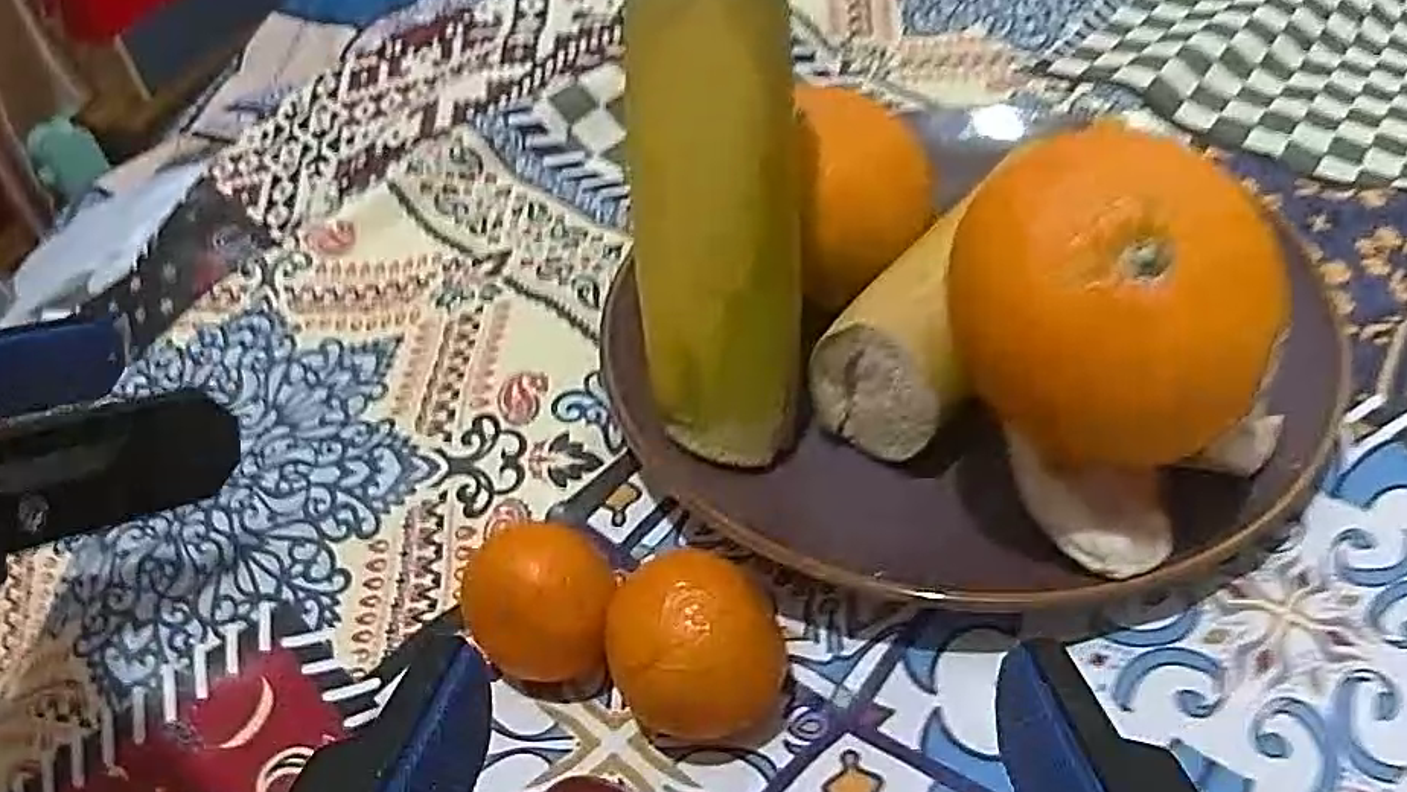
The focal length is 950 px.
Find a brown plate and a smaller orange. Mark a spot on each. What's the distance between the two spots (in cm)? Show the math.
Brown plate: at (937, 526), depth ≈ 19.4 cm
Smaller orange: at (539, 582), depth ≈ 18.0 cm
Difference in the image plane ≈ 8.1 cm
Depth difference = 19.4 − 18.0 = 1.4 cm
Distance = √(difference in the image plane² + depth difference²) = √(8.1² + 1.4²) = 8.2 cm
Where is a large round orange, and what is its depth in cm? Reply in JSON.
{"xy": [1115, 271], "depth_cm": 14.2}
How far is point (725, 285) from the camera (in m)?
0.20
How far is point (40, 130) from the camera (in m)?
1.28
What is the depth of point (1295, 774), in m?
0.14
